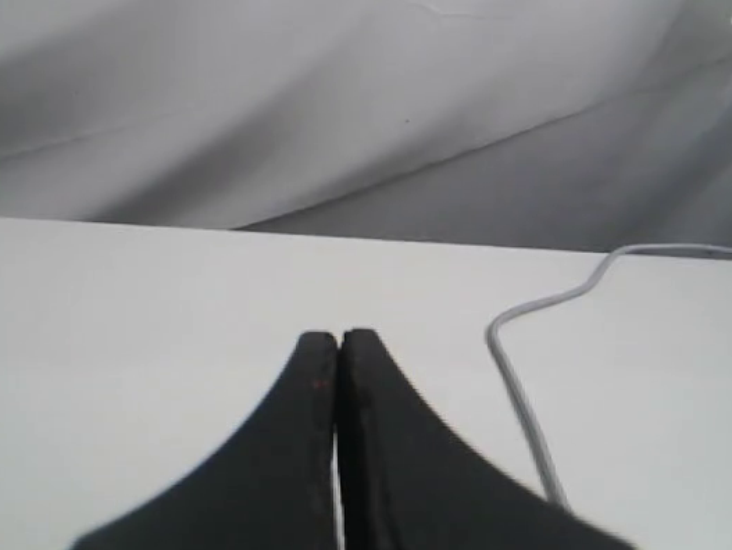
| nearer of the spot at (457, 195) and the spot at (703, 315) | The spot at (703, 315). |
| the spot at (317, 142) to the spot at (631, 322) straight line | 45 cm. |
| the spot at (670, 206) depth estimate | 98 cm. |
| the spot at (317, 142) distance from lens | 88 cm. |
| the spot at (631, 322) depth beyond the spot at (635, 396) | 9 cm. |
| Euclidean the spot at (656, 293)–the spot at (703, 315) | 4 cm. |
